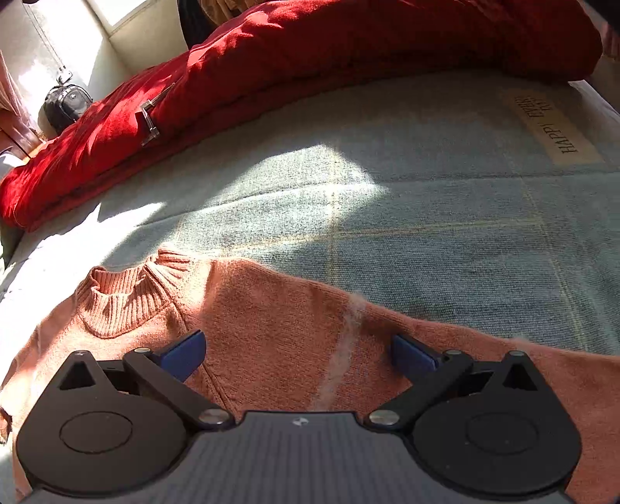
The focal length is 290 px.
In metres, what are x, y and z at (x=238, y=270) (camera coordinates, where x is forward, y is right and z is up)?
(0.195, -0.043, -0.003)

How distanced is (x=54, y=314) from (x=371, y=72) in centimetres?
54.9

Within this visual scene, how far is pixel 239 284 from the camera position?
18.9 cm

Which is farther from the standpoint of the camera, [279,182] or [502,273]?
[279,182]

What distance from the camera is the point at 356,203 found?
210mm

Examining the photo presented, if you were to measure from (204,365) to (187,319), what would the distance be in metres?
0.04

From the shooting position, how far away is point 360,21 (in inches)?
9.86

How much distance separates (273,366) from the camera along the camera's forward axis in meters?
0.15

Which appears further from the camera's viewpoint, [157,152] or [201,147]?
[157,152]

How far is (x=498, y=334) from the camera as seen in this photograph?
5.09 inches

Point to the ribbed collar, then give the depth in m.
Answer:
(128, 298), 0.232 m

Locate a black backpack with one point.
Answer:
[65,106]

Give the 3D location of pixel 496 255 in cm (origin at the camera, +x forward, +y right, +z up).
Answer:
(15.4, 12.5, 0.7)

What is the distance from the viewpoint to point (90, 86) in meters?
1.32

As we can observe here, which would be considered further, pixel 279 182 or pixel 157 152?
pixel 157 152

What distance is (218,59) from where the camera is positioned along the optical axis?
0.31 metres

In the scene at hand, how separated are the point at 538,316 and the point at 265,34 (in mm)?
409

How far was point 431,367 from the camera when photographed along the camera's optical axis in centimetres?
8.8

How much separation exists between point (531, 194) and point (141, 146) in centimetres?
54.4
